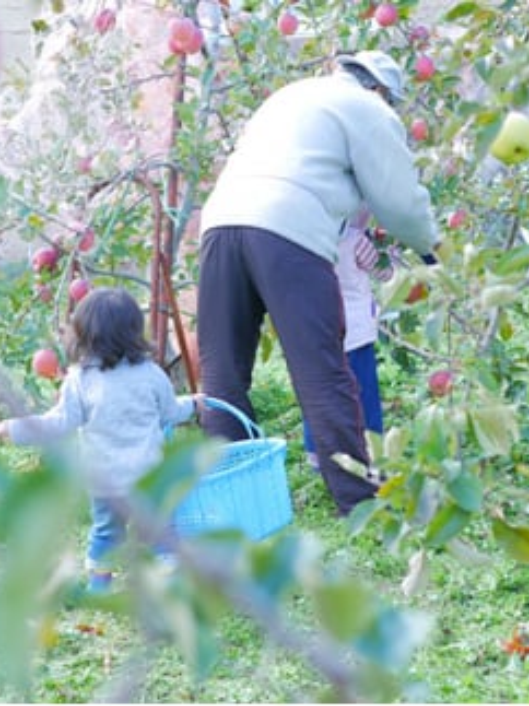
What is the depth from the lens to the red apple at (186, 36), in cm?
403.5
